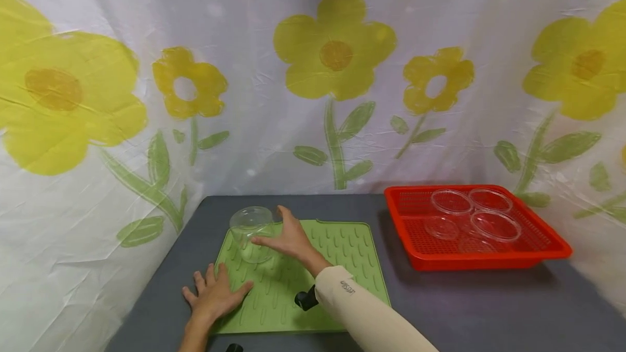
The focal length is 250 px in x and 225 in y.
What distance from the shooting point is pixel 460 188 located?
0.666 metres

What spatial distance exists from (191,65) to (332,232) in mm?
570

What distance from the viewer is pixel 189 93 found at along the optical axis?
0.608m

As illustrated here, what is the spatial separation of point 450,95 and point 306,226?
0.559m

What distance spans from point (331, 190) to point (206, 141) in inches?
16.60

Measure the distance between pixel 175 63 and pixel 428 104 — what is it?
0.625 metres

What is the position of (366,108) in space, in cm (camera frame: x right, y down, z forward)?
(14.4, -20.1, 66.1)

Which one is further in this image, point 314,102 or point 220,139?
point 220,139

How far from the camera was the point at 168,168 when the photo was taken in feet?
1.890

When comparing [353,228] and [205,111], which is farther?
[353,228]

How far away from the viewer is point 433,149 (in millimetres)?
750

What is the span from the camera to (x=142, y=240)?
1.743 feet

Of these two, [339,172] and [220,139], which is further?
[339,172]

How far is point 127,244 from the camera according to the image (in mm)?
495

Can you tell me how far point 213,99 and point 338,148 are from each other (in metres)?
0.365

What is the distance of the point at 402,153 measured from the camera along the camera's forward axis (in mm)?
743

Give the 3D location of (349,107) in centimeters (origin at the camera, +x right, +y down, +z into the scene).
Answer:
(9.5, -19.9, 65.0)

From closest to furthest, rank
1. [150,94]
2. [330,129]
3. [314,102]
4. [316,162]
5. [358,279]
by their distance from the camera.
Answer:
[150,94] < [358,279] < [314,102] < [330,129] < [316,162]

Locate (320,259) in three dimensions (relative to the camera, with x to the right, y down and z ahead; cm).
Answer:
(1.4, 17.3, 46.7)

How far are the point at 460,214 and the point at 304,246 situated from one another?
1.394 ft

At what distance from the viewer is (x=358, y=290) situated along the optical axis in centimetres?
38.3

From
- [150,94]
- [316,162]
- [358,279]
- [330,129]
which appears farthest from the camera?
[316,162]

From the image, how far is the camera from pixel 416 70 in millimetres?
598
